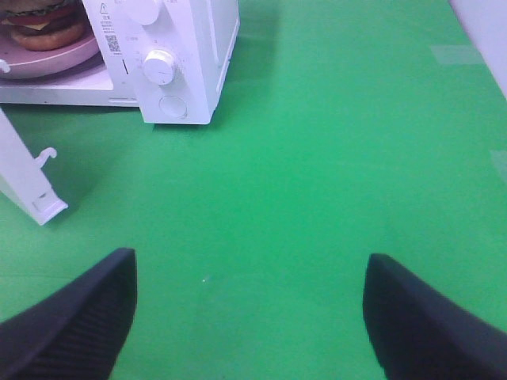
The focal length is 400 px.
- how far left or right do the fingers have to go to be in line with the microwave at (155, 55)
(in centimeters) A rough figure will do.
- left: 10cm
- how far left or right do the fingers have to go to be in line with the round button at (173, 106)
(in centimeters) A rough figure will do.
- left: 9cm
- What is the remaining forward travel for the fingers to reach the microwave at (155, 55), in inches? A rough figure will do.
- 14in
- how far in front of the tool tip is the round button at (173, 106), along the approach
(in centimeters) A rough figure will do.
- 41cm
